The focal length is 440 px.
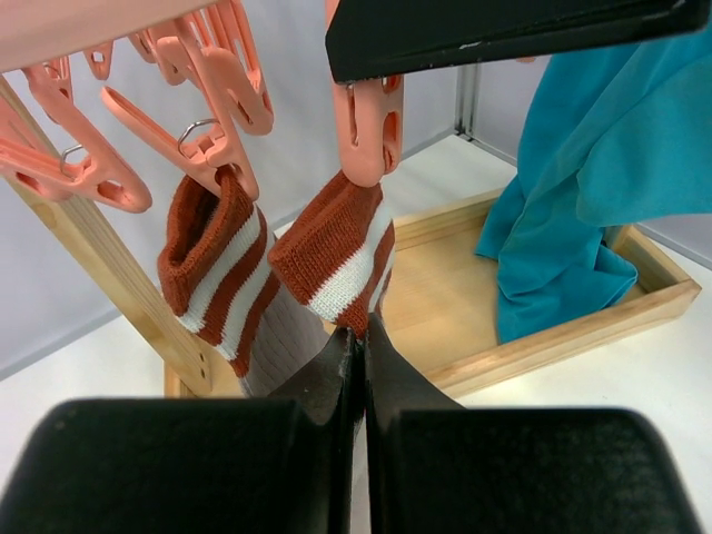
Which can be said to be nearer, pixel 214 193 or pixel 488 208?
pixel 214 193

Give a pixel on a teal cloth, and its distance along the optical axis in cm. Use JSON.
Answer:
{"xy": [577, 200], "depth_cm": 34.6}

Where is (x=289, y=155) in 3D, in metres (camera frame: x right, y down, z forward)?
(-0.109, -0.170, 0.651)

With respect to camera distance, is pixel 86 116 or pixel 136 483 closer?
pixel 136 483

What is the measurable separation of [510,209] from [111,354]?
0.544 m

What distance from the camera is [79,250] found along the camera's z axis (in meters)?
0.297

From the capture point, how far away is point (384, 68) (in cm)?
10.3

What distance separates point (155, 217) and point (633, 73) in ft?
1.805

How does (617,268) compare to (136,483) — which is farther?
(617,268)

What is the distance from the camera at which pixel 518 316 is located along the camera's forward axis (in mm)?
497

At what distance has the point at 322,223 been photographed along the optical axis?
0.422 ft

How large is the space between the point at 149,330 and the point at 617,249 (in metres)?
0.531

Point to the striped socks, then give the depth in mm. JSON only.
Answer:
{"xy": [335, 251], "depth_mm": 129}

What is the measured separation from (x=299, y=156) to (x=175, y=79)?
53.4 cm

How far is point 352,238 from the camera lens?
13.4 centimetres

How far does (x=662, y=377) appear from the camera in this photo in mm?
450

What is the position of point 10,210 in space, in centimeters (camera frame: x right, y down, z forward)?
(-38.9, -6.4, 47.6)

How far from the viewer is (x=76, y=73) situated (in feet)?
1.429

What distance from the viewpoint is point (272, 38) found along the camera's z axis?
532mm
